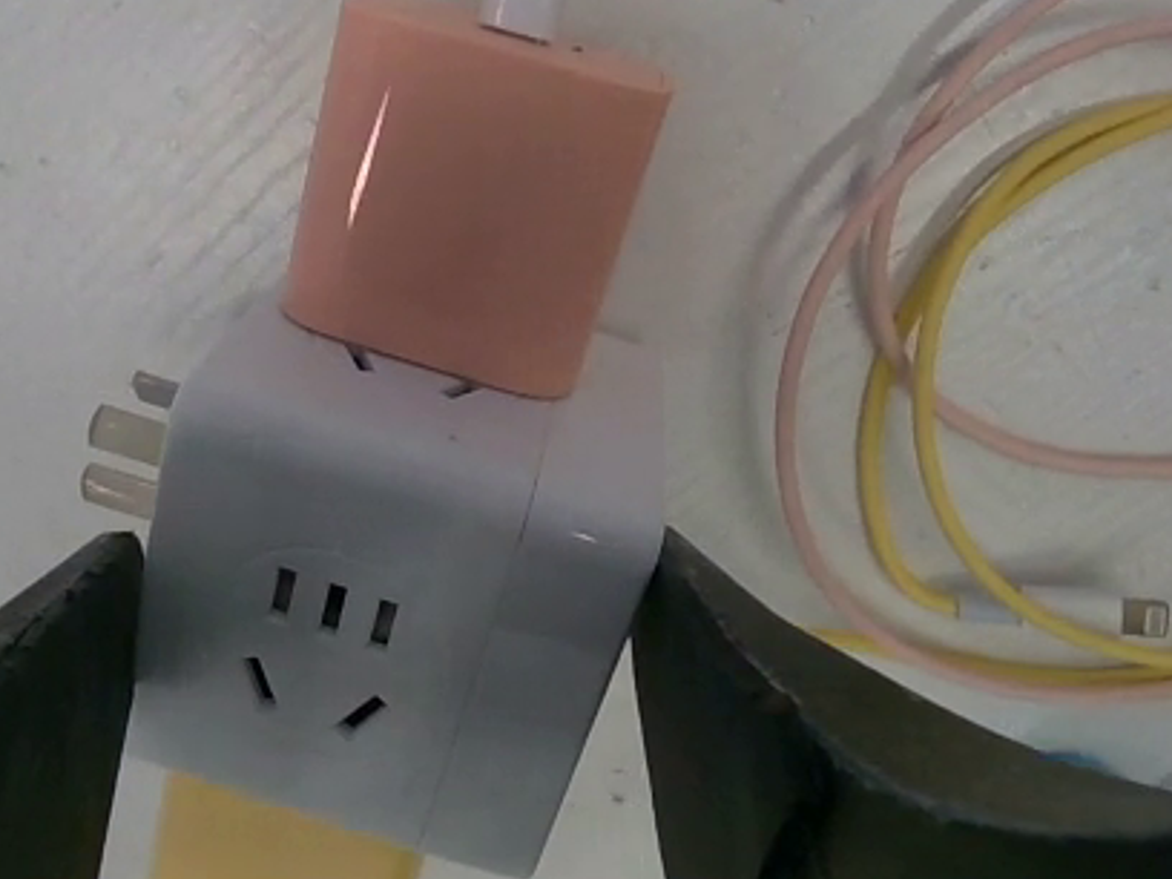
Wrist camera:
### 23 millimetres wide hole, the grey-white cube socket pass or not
nope

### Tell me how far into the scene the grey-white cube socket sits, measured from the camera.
127 millimetres

